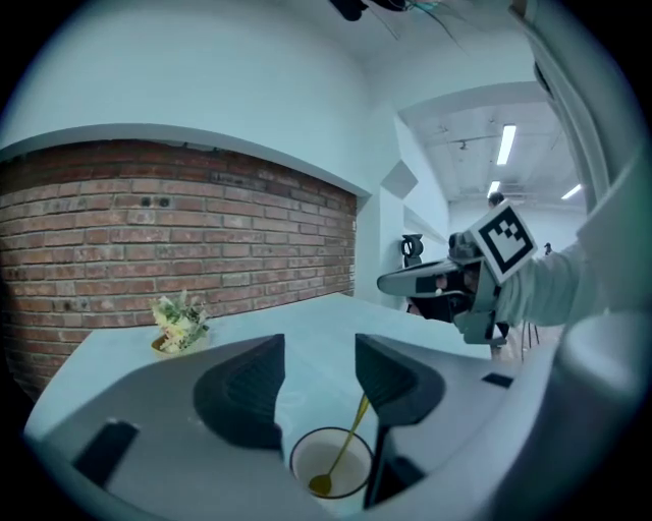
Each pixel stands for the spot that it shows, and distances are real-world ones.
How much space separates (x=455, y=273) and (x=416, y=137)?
2947mm

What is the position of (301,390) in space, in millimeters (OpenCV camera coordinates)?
(-51, 271, 259)

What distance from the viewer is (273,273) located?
2.254 ft

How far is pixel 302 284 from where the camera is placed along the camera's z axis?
2.624ft

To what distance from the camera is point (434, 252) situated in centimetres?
304.1

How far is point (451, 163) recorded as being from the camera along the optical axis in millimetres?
2528

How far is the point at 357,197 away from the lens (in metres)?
1.075

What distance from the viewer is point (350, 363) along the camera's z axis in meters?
0.348

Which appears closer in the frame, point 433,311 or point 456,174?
point 433,311

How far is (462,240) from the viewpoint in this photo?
15.4cm

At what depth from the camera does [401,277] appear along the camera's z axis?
175 mm

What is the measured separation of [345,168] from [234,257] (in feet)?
2.402

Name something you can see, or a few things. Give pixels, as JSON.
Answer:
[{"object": "cup", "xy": [307, 464]}, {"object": "spoon", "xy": [322, 484]}]

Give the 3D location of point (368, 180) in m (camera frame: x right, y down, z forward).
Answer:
(0.286, -0.535, 0.945)

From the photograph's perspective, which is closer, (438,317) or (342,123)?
(438,317)

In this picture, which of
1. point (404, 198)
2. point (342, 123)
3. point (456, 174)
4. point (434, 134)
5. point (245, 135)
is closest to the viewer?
point (245, 135)

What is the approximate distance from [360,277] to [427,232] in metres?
2.204

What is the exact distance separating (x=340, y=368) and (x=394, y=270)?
3.092ft
